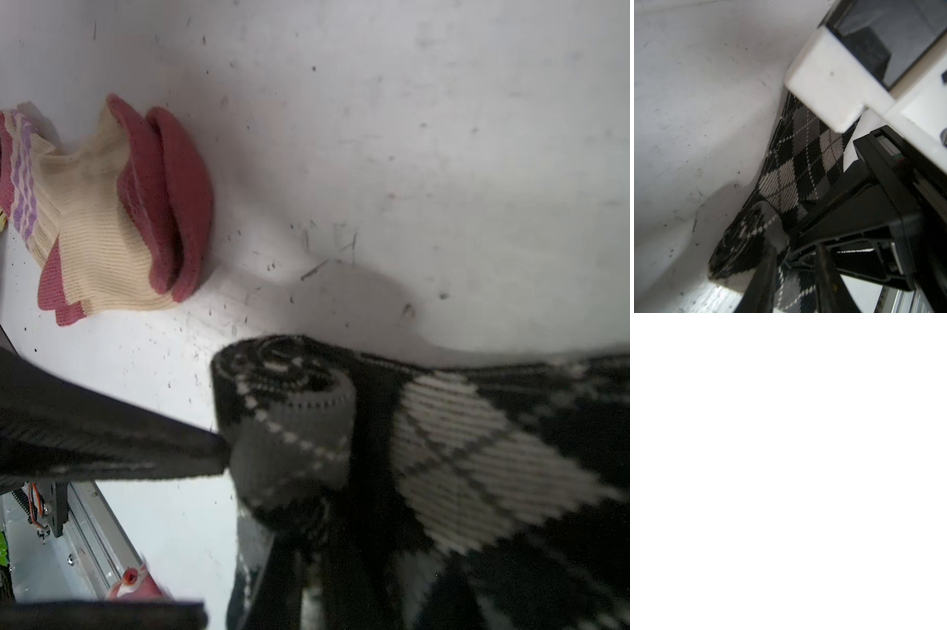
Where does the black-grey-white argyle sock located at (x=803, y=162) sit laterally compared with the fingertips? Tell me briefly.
Probably 1 cm right.

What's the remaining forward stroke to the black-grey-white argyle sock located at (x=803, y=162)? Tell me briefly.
7 cm ahead.

